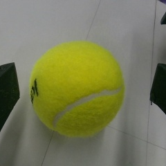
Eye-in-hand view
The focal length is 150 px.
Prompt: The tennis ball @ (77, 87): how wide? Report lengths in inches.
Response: Best guess: 2.3 in.

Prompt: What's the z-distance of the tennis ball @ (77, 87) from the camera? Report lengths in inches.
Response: About 3.1 in.

